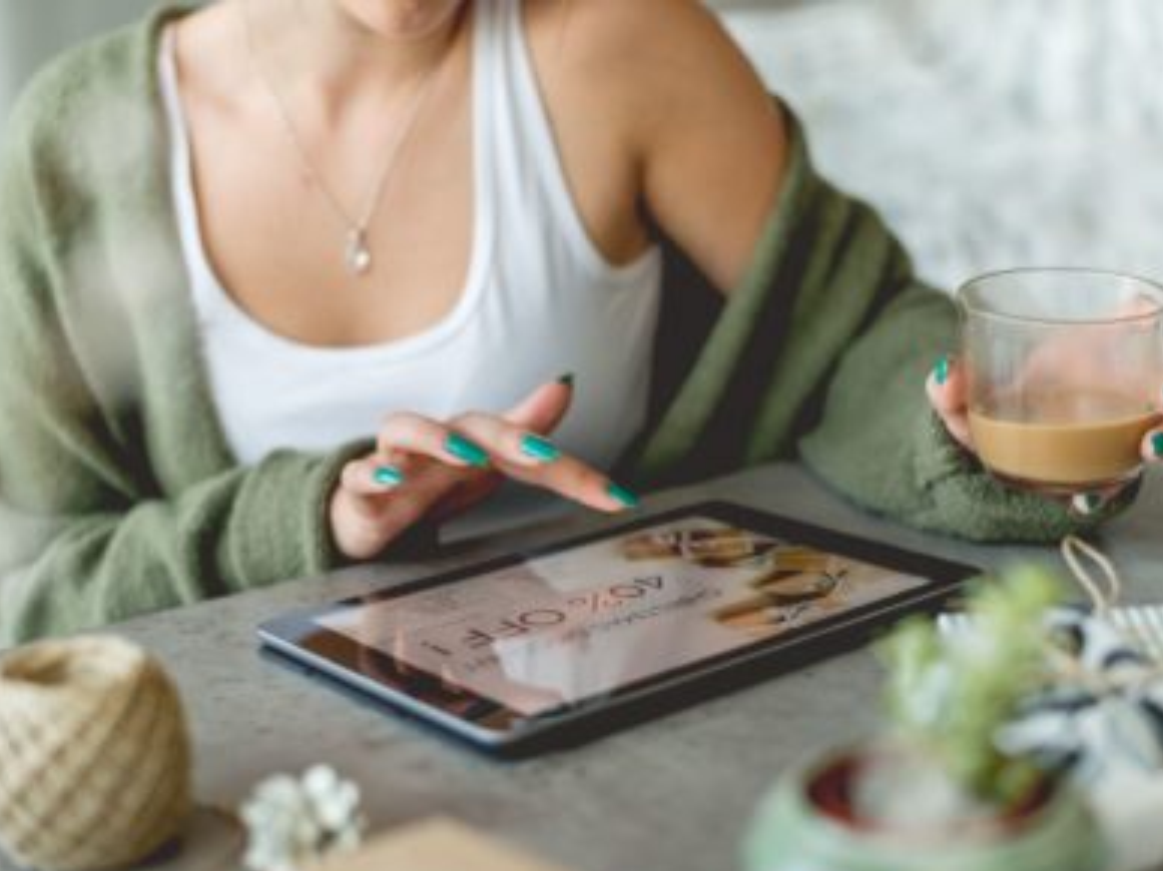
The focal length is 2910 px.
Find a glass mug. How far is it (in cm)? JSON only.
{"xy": [1077, 370], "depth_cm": 107.1}
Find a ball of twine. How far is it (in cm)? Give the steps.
Location: (79, 755)
Edge pixels: (49, 641), (106, 869)
Size in pixels = √((106 − 49)² + (869 − 641)²) = 235 px
Actual size ≈ 7.0 cm
Depth = focal length × actual size ÷ size in pixels = 2910 × 7.0 ÷ 235 = 86.7 cm
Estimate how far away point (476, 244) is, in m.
1.31
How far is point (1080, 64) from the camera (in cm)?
149.6
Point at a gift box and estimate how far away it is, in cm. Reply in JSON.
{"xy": [1134, 749], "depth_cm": 86.8}
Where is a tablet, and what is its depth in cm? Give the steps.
Location: (614, 623)
Edge pixels: (271, 647), (969, 569)
Size in pixels = √((969 − 271)² + (647 − 569)²) = 702 px
Actual size ≈ 25.1 cm
Depth = focal length × actual size ÷ size in pixels = 2910 × 25.1 ÷ 702 = 104.0 cm
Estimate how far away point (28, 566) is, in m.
1.33
